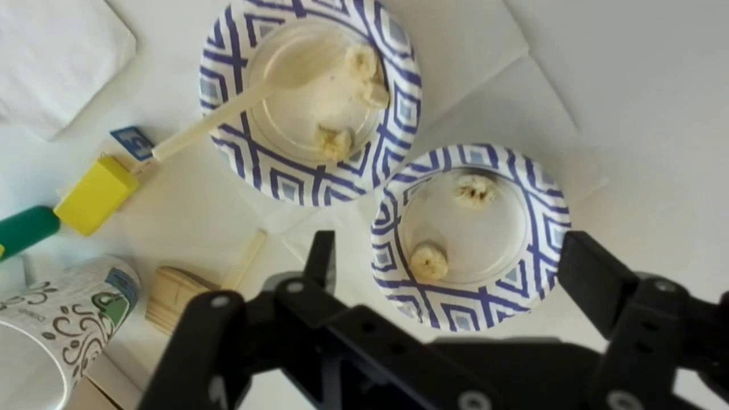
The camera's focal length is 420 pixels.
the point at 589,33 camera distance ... 28.5 centimeters
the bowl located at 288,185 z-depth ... 29.7 centimeters
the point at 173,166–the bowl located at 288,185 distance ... 11.4 centimeters
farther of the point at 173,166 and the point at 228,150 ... The point at 173,166
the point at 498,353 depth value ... 9.2 centimeters
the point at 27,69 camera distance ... 32.0 centimeters
